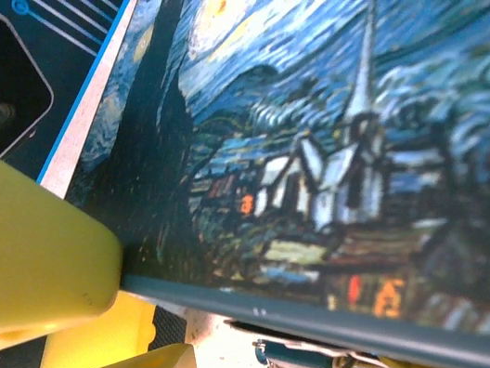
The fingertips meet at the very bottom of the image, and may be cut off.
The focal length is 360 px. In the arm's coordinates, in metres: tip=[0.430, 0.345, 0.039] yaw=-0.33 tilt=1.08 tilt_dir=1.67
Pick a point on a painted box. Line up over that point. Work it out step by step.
Painted box: at (375, 186)
Spot straight below the gripper: (288, 361)
Error right in the picture ≈ 0.049 m
Error up in the picture ≈ 0.008 m
Picture right, in the arm's axes = (cos(yaw), sin(yaw)) = (cos(-0.33), sin(-0.33)) = (0.946, -0.324)
Picture up, in the arm's axes = (-sin(yaw), cos(yaw)) = (0.324, 0.946)
Move = error right × picture right + error up × picture up = 0.049 × (0.946, -0.324) + 0.008 × (0.324, 0.946) = (0.049, -0.008) m
Target = tip + move = (0.430, 0.345) + (0.049, -0.008) = (0.479, 0.337) m
Length of the move = √(0.049² + (-0.008)²) = 0.050 m
Already lined up (within 0.02 m)? 0.050 ≥ 0.02, so no
